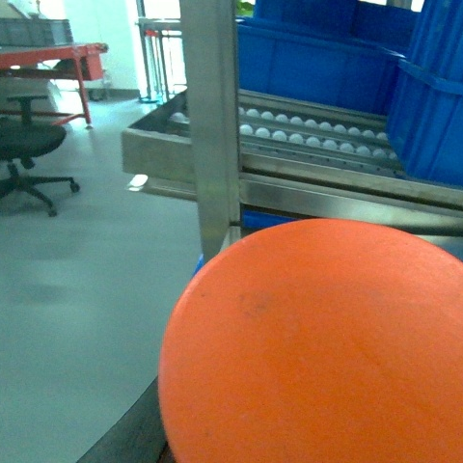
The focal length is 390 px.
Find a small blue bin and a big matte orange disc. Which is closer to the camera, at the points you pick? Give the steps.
Small blue bin: at (342, 72), depth ~ 102.6 cm
Big matte orange disc: at (330, 340), depth ~ 6.5 cm
Comparison: 6.5 < 102.6
Closer to the camera: big matte orange disc
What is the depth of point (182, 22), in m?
0.46
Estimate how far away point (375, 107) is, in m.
1.07
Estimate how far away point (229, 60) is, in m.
0.49
